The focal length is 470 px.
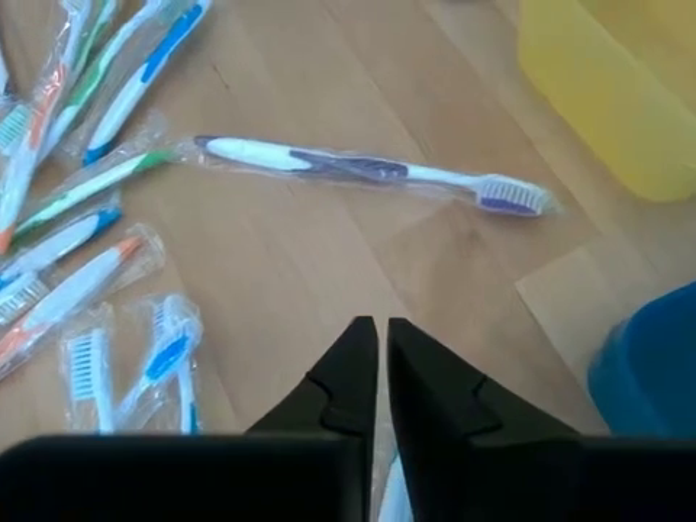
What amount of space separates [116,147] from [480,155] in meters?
0.206

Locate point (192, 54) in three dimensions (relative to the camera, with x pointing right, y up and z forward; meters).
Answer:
(-0.096, 0.127, 0.286)

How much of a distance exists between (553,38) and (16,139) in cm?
29.6

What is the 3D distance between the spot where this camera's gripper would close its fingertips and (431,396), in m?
0.036

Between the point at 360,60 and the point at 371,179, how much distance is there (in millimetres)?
80

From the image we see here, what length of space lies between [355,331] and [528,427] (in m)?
0.041

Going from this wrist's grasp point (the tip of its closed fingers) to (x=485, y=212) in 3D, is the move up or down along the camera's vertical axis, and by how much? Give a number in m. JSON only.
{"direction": "up", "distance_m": 0.041}

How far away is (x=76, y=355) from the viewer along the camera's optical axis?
0.208m

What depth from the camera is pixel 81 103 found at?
0.277 metres

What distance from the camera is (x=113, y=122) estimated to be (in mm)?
270

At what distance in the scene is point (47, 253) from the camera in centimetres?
25.2

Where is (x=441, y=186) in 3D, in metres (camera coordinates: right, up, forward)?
(0.045, 0.036, 0.229)

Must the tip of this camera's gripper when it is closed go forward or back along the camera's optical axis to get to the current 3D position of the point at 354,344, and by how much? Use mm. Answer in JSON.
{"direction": "back", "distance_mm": 20}

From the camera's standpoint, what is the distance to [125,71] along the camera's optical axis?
27.9 cm

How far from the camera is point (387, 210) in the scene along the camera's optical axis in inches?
9.20

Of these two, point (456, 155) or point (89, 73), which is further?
point (89, 73)

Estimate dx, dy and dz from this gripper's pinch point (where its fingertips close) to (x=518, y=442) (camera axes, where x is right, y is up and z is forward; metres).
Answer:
(0.011, -0.004, -0.053)

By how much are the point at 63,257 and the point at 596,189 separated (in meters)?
0.276

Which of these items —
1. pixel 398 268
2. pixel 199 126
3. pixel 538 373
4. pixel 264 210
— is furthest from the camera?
pixel 199 126

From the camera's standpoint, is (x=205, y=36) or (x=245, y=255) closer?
(x=245, y=255)

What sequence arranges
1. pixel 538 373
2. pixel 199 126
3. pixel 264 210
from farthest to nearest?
pixel 199 126
pixel 264 210
pixel 538 373

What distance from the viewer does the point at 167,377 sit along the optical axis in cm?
20.4

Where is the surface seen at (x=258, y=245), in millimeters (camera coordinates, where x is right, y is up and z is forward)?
(-45, 8, 239)

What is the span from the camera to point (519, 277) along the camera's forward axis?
0.214m

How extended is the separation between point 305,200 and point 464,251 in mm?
84

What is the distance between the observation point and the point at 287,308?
0.227 metres

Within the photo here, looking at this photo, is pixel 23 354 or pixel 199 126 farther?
pixel 199 126
